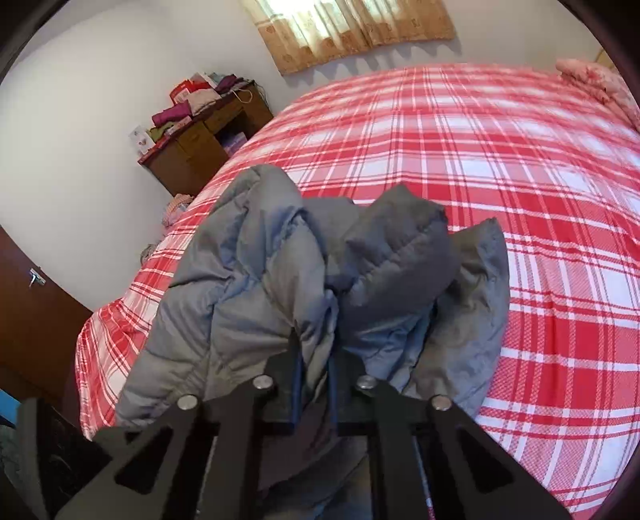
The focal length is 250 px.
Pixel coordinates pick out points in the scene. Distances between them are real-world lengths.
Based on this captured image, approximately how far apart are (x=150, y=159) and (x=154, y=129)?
255 mm

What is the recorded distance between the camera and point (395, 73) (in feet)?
2.45

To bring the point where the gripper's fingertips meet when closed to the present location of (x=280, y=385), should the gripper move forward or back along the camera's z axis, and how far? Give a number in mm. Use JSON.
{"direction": "back", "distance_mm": 52}

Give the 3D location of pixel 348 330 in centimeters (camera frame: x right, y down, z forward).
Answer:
(1.8, 2.8, 11.6)

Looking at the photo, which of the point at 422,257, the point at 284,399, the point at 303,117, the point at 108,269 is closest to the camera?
the point at 284,399

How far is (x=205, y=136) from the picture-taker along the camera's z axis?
137.7 centimetres

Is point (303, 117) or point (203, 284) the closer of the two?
point (203, 284)

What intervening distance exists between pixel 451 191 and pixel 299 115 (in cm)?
70.3

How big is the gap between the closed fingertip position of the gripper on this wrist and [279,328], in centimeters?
2.3

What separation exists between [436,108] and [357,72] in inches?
67.09

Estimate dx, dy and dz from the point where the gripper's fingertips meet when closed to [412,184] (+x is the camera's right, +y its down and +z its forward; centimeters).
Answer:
(12.3, -14.7, 14.2)

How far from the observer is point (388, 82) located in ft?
2.16

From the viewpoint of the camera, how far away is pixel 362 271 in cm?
11.0

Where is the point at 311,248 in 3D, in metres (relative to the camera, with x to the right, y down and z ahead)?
(-0.001, -0.012, 0.118)

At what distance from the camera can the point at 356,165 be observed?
13.84 inches

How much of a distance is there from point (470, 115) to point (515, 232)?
0.32 meters

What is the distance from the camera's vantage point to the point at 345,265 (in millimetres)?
110

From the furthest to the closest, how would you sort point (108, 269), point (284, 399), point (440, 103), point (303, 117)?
point (108, 269) → point (303, 117) → point (440, 103) → point (284, 399)

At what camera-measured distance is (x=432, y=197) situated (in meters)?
0.24

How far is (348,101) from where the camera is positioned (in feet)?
2.06

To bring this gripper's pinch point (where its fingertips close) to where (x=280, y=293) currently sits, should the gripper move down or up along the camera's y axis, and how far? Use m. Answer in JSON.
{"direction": "up", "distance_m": 0.027}

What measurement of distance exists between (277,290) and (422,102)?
582 millimetres

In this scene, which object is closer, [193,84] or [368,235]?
[368,235]

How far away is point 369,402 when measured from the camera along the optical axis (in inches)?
2.73

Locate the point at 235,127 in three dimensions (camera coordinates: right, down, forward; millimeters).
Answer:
(-649, -1238, 1728)

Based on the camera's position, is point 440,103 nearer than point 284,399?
No

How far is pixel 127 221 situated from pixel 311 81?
1.95 meters
